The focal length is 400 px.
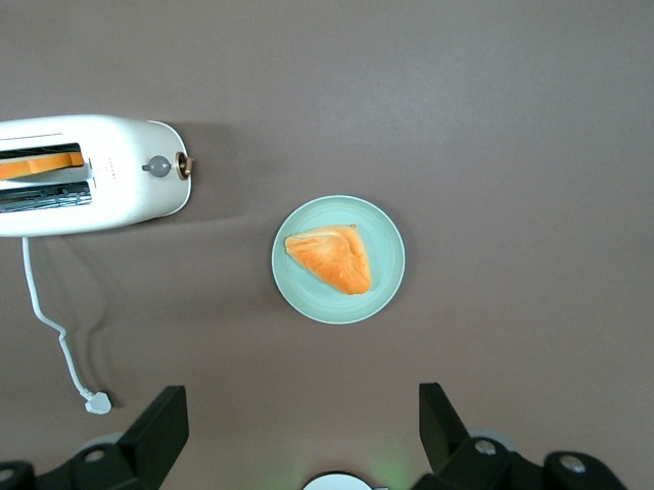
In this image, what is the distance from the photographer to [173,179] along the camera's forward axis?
0.517 meters

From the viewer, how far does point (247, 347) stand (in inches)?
25.43

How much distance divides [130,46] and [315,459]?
722 millimetres

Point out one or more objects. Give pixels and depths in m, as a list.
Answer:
- round grey dial (155, 166): 0.445 m

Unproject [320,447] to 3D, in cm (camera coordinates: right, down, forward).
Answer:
(-1.9, 35.3, 68.4)

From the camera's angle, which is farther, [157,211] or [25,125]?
[157,211]

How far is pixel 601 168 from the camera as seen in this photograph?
578mm

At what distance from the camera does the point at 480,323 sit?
63.1cm

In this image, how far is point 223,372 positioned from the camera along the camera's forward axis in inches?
25.83

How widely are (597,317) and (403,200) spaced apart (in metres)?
0.371

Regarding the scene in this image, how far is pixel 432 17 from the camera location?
21.23 inches

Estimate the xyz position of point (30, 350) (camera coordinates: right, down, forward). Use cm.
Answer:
(-50.5, 17.6, 65.3)

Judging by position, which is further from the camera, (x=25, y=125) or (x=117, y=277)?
(x=117, y=277)

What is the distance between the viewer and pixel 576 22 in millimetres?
538

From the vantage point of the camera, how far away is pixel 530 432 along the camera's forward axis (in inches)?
26.46

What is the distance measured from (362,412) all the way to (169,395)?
59.7 cm

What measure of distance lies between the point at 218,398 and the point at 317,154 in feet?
1.441

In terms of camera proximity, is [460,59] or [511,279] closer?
[460,59]
